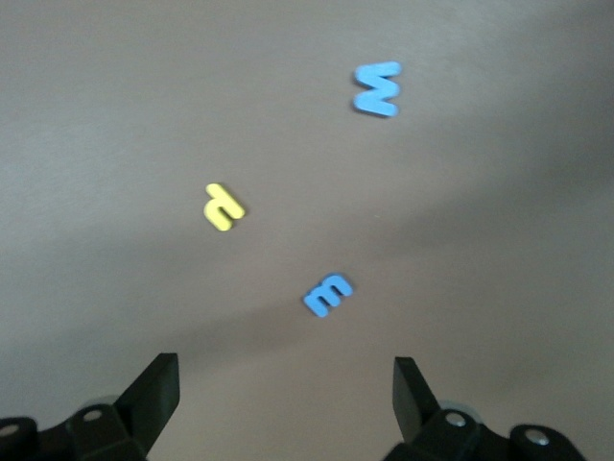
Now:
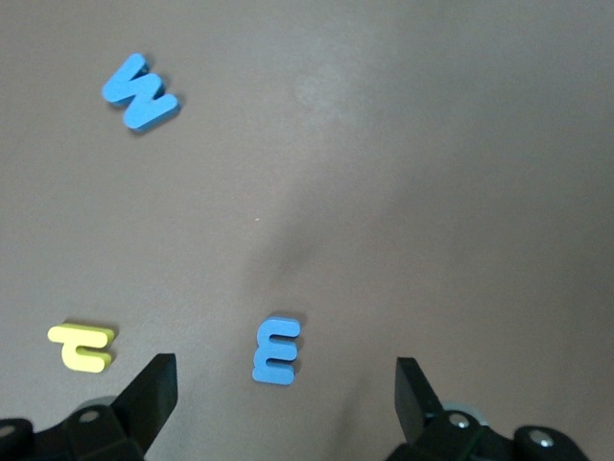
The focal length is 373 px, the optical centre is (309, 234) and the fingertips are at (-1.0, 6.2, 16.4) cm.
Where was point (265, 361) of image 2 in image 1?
[317, 296]
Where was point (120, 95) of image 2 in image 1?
[366, 80]
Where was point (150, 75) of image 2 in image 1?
[393, 84]
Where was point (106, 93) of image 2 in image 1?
[359, 72]
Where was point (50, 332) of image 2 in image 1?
[209, 186]
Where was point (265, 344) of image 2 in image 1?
[325, 287]
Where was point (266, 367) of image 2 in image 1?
[314, 299]
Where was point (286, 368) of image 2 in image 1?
[325, 307]
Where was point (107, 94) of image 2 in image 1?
[359, 73]
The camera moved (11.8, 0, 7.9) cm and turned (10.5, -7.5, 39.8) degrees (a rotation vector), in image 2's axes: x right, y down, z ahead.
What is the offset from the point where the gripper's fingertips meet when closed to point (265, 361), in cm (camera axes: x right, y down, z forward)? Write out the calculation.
In image 1: (317, 296)
Lens distortion: small
Corrected for the turn = (317, 296) rotated by (-10.5, 7.5, -39.8) degrees = (428, 327)
Disparity in x = 428 - 265 = 163 px
Pixels from centre = 428 - 309 = 119 px
Depth = (focal length * move right - pixels from centre * move ahead) / disparity = (373 * 11.8 - 119 * 7.9) / 163 = (4401.4 - 940.1) / 163 = 3461.3 / 163 = 21.2 cm
Right of the camera = (x - centre x) * depth / focal length = (265 - 309) * 21.2 / 373 = -2.5 cm
Down from the camera = (y - centre y) * depth / focal length = (361 - 234) * 21.2 / 373 = 7.2 cm
From the fingertips = (right, down, depth) - fingertips = (-2.5, 7.2, 21.2) - (-1.0, 6.2, 16.4) = (-1.5, 1.0, 4.8) cm
Would the fingertips close on that exact spot? no
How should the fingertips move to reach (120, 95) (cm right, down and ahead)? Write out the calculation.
In image 1: (366, 80)
Lens distortion: small
Corrected for the turn = (366, 80) rotated by (-10.5, 7.5, -39.8) degrees = (323, 133)
Disparity in x = 323 - 120 = 203 px
Pixels from centre = 323 - 309 = 14 px
Depth = (focal length * move right - pixels from centre * move ahead) / disparity = (373 * 11.8 - 14 * 7.9) / 203 = (4401.4 - 110.6) / 203 = 4290.8 / 203 = 21.1 cm
Right of the camera = (x - centre x) * depth / focal length = (120 - 309) * 21.1 / 373 = -10.7 cm
Down from the camera = (y - centre y) * depth / focal length = (95 - 234) * 21.1 / 373 = -7.9 cm
From the fingertips = (right, down, depth) - fingertips = (-10.7, -7.9, 21.1) - (-1.0, 6.2, 16.4) = (-9.7, -14.1, 4.7) cm
Would the fingertips close on that exact spot? no
